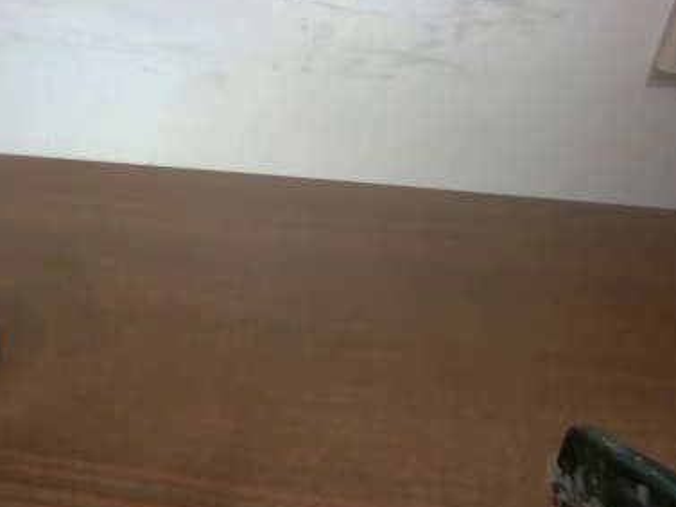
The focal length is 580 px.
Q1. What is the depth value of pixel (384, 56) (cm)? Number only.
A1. 57.8

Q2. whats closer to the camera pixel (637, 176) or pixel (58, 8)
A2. pixel (58, 8)

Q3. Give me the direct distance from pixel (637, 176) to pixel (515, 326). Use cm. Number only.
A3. 31.4

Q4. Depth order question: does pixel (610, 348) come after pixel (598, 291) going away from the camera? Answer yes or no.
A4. No

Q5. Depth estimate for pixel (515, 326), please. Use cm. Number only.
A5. 43.9

